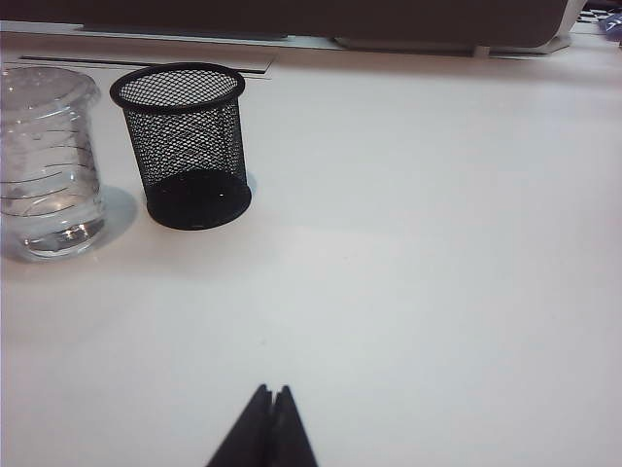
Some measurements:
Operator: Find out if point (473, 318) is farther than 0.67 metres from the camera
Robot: no
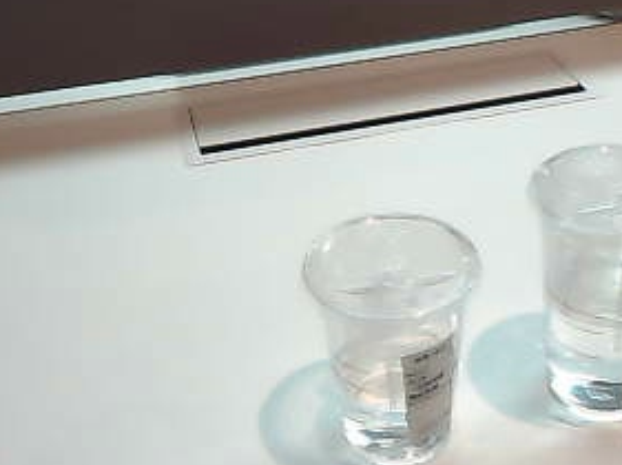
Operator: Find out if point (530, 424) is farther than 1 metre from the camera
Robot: no
